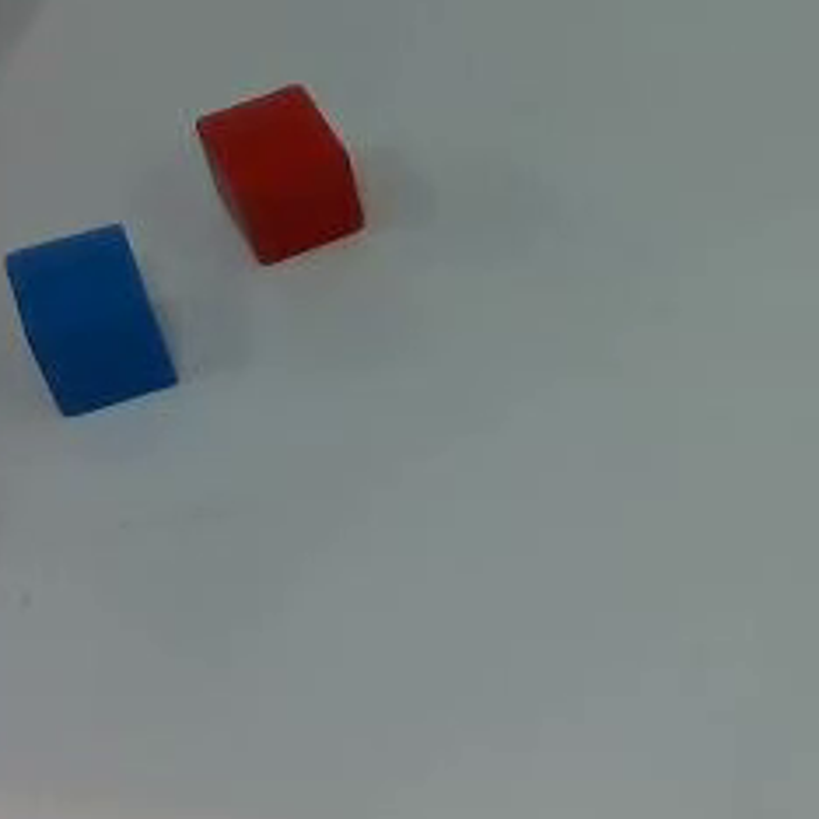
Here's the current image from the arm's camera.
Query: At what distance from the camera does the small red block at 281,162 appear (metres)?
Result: 0.527 metres
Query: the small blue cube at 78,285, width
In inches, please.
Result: 1.1 inches
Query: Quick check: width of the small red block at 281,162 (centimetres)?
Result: 3.2 centimetres
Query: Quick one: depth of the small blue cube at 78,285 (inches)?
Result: 19.7 inches
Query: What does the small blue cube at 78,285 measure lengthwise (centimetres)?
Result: 4.0 centimetres
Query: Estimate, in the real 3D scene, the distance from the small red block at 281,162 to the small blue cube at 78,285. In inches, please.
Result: 2.3 inches
